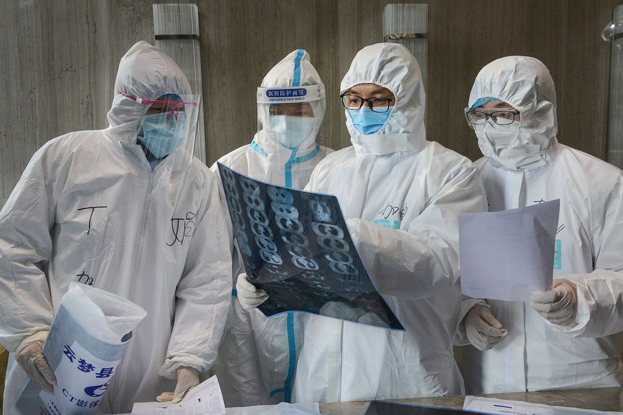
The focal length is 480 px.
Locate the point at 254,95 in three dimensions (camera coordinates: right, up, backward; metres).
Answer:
(-0.29, 0.56, -2.38)

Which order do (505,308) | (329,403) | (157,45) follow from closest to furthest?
(329,403) < (505,308) < (157,45)

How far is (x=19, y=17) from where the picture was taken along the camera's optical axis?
89.1 inches

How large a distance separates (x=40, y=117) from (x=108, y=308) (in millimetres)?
1709

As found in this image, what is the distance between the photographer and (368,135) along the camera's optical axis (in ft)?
4.99

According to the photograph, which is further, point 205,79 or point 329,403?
point 205,79

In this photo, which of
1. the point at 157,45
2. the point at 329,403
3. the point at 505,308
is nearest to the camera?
the point at 329,403

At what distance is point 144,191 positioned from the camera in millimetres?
1425

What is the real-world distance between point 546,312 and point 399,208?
1.60 ft

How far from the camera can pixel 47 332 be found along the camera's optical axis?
1.18m

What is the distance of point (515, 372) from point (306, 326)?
0.67 m

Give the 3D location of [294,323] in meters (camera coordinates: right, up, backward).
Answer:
(-0.06, -0.42, -1.72)

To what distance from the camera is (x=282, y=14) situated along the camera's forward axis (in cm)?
234

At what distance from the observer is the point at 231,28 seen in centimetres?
233

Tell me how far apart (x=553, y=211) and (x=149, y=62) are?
1.16 meters

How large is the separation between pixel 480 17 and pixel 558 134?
73 cm

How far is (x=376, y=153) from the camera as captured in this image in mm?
1530

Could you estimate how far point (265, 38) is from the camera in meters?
2.35

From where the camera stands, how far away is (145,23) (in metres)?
2.31

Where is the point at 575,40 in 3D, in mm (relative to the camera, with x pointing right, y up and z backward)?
(1331, 845, -2404)

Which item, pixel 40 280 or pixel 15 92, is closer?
pixel 40 280

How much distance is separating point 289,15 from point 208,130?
696 mm
